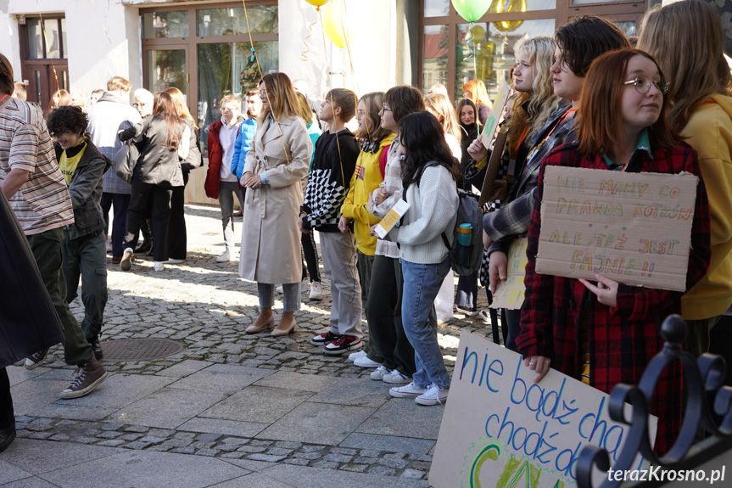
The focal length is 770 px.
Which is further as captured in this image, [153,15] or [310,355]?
[153,15]

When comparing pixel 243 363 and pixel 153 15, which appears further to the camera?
pixel 153 15

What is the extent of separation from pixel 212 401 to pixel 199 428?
46 centimetres

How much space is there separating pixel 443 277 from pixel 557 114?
1.58 metres

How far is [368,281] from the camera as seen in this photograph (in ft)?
18.0

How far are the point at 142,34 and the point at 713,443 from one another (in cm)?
1588

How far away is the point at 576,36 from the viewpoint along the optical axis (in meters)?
2.89

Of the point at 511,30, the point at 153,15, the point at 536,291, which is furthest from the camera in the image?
the point at 153,15

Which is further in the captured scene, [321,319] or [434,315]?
[321,319]

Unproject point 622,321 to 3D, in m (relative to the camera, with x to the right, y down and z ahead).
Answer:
(0.80, 0.24, 2.38)

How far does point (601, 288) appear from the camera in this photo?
2336 millimetres

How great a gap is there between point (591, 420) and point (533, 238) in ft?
1.99

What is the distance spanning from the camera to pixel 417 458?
12.7 feet

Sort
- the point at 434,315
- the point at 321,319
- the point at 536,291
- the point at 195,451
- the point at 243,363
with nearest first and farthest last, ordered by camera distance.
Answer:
the point at 536,291 < the point at 195,451 < the point at 434,315 < the point at 243,363 < the point at 321,319

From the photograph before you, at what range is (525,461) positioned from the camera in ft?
8.54

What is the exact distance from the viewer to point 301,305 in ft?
24.8

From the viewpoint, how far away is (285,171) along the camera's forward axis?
6.11 m

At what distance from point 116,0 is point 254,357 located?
11738mm

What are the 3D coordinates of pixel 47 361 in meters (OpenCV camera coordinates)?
(-2.38, 0.88, 5.71)

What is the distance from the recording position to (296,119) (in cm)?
621

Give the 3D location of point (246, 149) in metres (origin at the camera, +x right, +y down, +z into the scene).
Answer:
(-1.36, -1.07, 8.71)

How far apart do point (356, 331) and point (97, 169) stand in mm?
2285

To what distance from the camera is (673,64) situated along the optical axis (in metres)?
2.72
